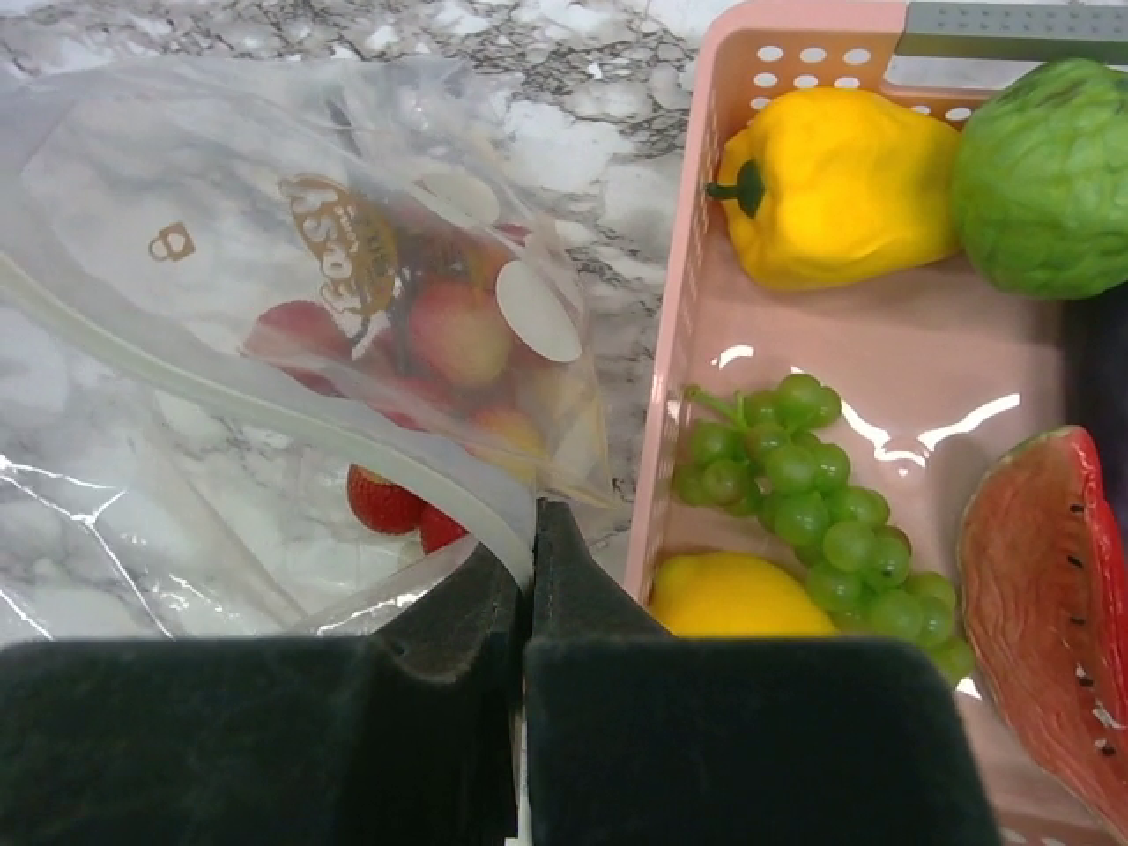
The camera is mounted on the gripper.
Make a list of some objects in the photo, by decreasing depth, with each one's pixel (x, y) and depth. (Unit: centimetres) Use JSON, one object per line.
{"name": "pink plastic basket", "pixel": [938, 372], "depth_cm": 29.2}
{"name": "green grape bunch", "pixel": [760, 455], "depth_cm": 26.7}
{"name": "yellow lemon", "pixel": [719, 594], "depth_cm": 24.8}
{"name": "watermelon slice", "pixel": [1044, 570], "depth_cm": 24.3}
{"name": "yellow bell pepper", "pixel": [825, 187], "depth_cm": 23.8}

